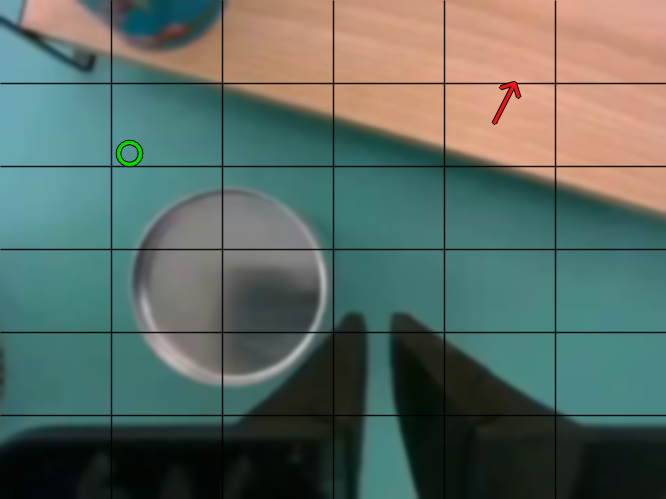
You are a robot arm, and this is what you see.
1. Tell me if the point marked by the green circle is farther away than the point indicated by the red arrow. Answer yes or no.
Yes
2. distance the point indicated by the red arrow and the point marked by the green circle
Approximately 19.9 cm
